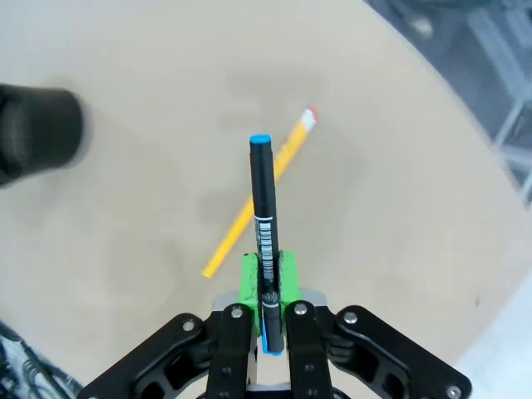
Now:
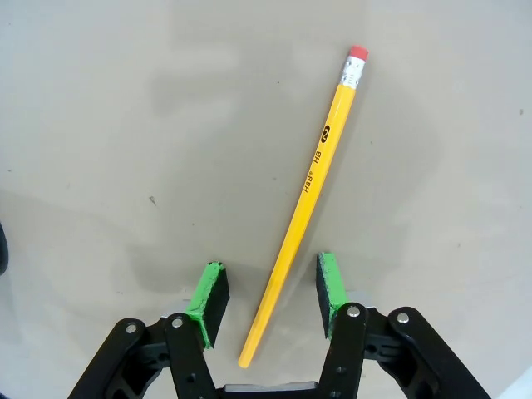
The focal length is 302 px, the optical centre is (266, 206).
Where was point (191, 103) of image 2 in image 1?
[237, 113]
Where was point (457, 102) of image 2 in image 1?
[360, 150]
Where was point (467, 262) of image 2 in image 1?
[357, 247]
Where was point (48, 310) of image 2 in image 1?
[89, 202]
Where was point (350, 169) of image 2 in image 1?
[297, 166]
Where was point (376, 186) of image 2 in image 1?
[308, 179]
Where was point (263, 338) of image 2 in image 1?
[224, 257]
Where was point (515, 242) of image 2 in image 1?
[395, 248]
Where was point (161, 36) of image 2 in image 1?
[235, 80]
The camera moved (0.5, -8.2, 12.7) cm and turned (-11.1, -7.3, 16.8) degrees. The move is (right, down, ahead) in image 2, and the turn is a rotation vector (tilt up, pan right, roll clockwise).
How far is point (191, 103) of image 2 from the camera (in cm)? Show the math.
Same point in image 1: (237, 113)
Lens distortion: too large to triangulate
Depth ≈ 11.3 cm
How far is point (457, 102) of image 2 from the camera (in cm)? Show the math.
Same point in image 1: (360, 150)
Lens distortion: too large to triangulate
Depth ≈ 11.5 cm
